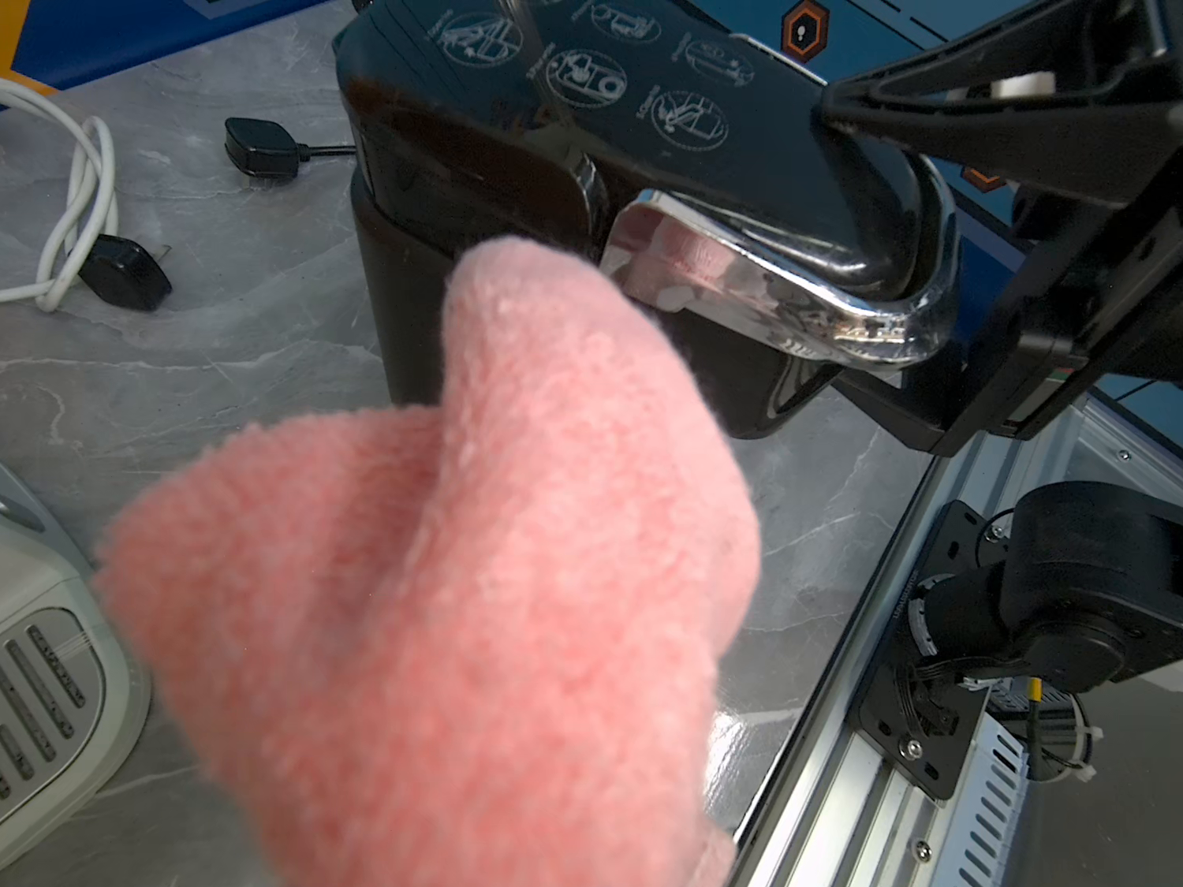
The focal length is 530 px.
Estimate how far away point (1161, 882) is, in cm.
33.2
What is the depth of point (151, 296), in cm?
34.2
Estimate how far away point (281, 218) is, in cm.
41.2
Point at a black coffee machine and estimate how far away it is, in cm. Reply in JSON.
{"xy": [592, 126], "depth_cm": 15.0}
